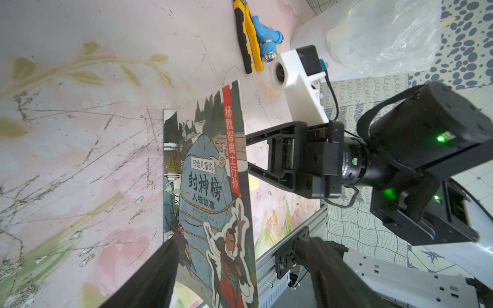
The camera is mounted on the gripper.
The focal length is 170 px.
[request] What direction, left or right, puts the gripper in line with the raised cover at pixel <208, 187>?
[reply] Left.
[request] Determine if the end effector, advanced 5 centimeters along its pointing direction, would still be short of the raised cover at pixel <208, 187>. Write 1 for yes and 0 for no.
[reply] 1
